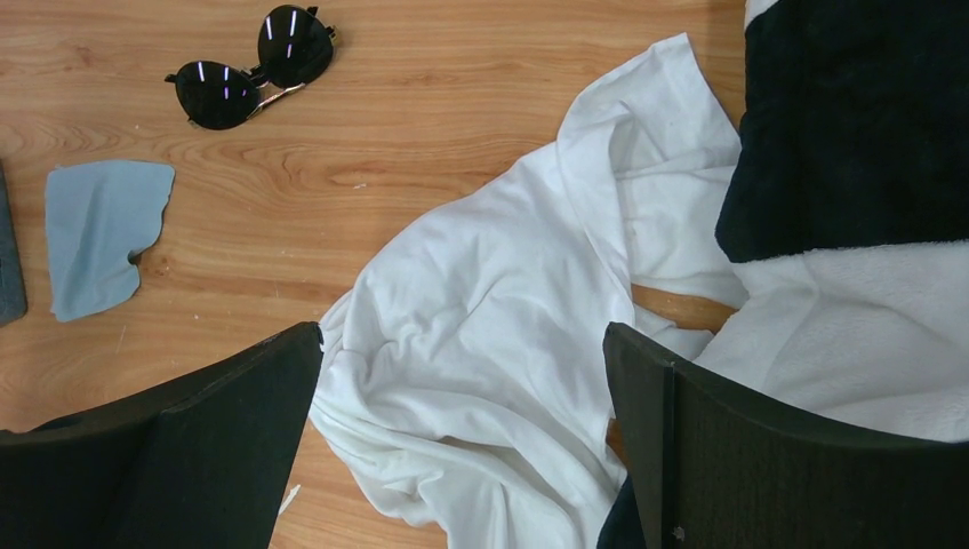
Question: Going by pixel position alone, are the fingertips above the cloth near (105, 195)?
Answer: No

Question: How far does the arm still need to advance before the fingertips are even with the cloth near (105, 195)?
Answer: 24.2 centimeters

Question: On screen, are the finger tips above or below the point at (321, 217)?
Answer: Below

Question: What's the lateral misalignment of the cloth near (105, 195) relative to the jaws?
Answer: Left: 32.0 centimeters

